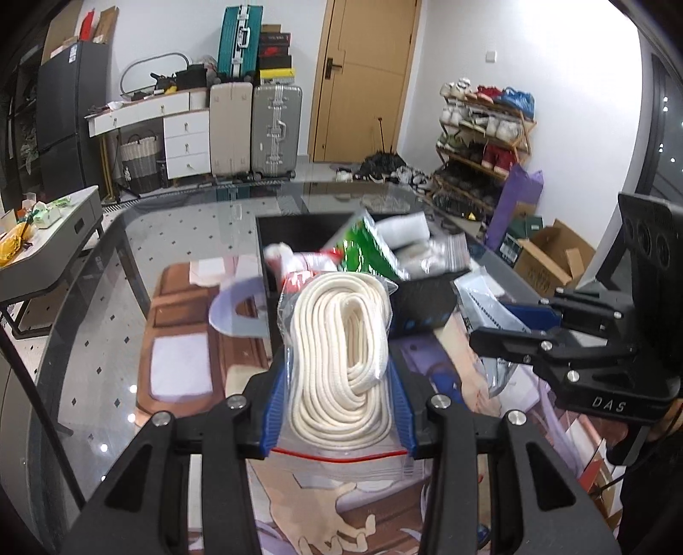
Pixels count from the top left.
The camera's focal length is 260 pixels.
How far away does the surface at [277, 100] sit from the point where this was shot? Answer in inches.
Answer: 56.6 in.
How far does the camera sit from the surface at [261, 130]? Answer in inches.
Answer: 61.3 in.
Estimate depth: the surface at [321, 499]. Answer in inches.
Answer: 4.9 in.
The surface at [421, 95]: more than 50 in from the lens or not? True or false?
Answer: True.
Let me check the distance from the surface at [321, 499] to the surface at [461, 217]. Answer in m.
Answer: 1.068 m.
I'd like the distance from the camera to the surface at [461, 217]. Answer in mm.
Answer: 969 mm.
